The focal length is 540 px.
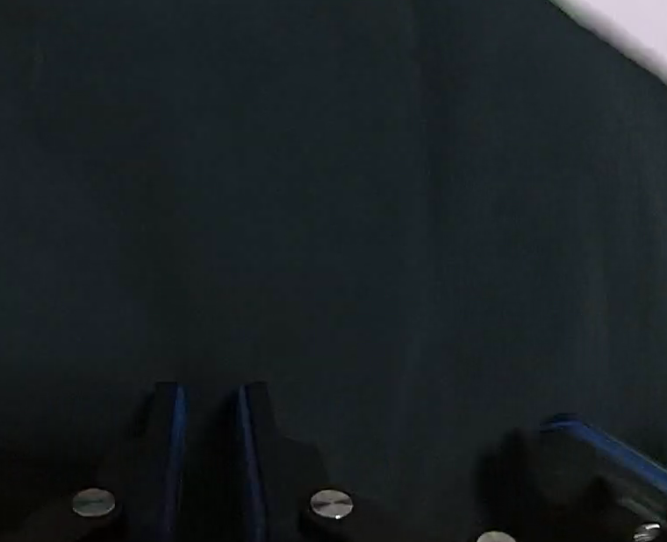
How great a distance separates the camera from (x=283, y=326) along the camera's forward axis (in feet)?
0.521

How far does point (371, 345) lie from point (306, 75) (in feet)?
0.295

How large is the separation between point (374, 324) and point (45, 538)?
4.88 inches

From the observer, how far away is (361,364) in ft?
0.549

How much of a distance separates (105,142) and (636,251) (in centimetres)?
24.8

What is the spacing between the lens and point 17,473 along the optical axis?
0.376 feet

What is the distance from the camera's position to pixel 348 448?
156mm

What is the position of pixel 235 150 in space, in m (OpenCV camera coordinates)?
(-0.028, -0.036, 0.157)

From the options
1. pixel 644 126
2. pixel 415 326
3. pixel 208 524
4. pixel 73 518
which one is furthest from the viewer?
pixel 644 126

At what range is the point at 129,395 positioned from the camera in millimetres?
133

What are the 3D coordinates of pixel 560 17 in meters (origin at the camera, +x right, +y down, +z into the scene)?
(0.135, -0.136, 0.261)

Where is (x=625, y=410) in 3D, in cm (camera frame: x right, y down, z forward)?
(13.7, 6.1, 21.7)

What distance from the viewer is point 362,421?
0.530 feet

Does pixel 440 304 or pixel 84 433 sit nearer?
pixel 84 433

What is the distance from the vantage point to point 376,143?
18.3cm

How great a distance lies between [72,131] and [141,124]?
2.0cm

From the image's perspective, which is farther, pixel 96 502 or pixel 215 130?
pixel 215 130

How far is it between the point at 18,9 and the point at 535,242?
211 millimetres

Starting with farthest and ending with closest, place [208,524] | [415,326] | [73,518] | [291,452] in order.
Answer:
[415,326] > [208,524] > [291,452] > [73,518]

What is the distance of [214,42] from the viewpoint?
0.522 feet

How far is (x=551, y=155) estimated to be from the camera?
0.232 meters

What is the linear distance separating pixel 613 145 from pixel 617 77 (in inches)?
2.22

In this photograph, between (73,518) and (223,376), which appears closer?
(73,518)
